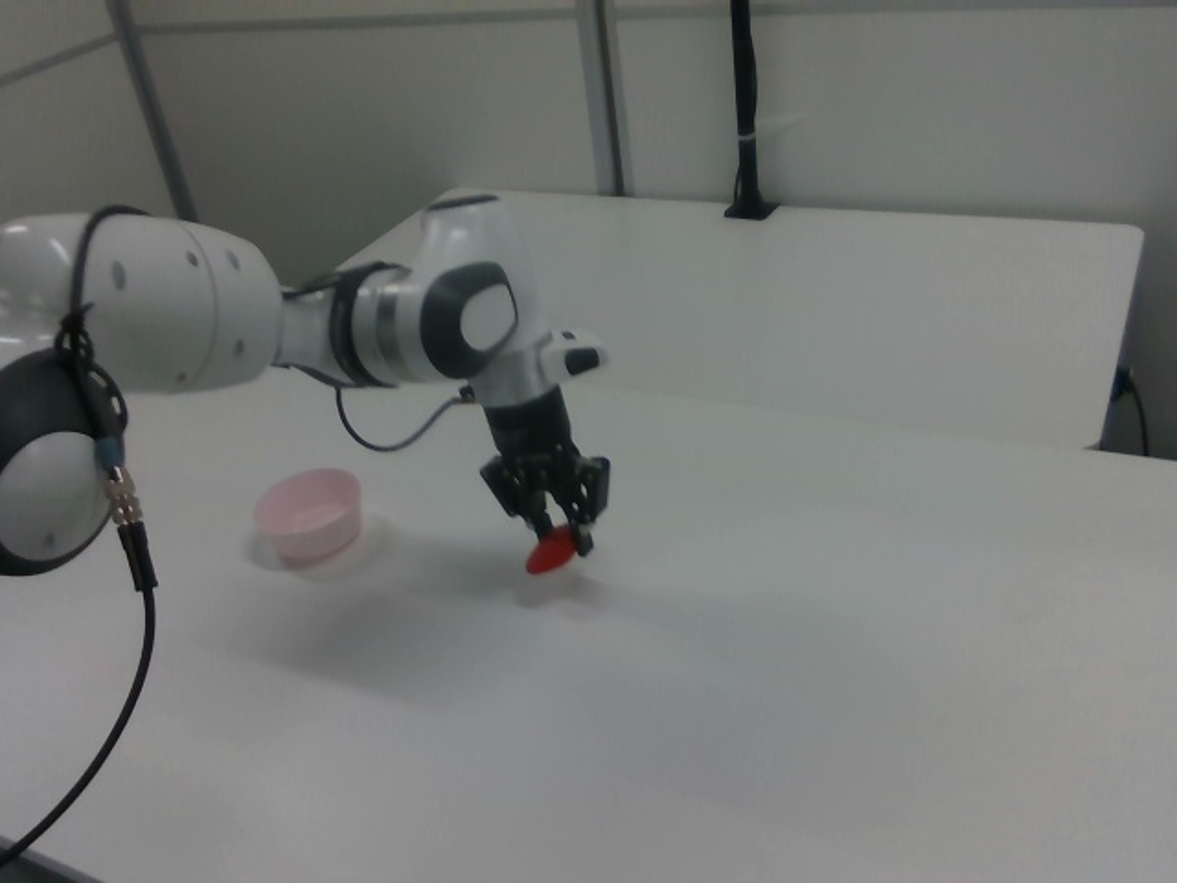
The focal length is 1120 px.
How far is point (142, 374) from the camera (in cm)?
66.1
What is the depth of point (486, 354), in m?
0.92
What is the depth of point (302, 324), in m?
0.91
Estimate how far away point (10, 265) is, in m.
0.61
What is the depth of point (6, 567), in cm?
56.3
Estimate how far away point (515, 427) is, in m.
1.01
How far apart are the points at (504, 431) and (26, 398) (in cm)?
50.3
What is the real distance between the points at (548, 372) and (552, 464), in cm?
9.7
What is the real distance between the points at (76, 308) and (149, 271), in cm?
5.0
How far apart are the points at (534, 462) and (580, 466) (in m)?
0.05
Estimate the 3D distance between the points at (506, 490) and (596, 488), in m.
0.11
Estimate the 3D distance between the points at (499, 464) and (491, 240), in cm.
24.3
